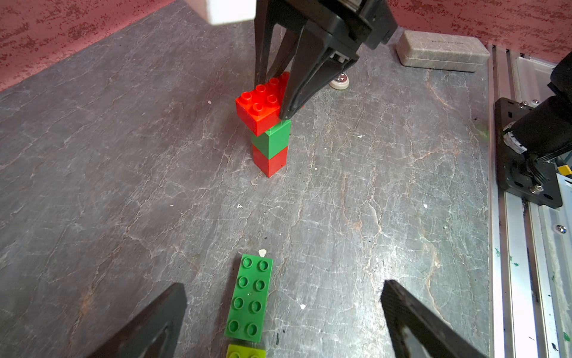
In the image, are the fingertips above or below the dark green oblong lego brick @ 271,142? Below.
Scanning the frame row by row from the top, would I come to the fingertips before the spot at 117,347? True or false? True.
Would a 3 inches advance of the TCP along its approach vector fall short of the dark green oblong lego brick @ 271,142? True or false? True.
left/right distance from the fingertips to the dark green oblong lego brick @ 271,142 13 millimeters to the left.
